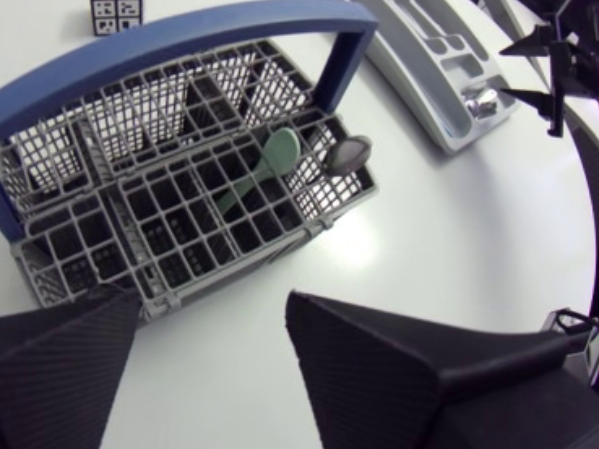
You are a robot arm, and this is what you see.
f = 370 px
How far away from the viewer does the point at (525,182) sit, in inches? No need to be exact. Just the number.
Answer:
21
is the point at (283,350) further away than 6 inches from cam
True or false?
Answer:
True.
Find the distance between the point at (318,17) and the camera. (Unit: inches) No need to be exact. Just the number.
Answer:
6
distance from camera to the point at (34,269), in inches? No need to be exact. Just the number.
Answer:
6
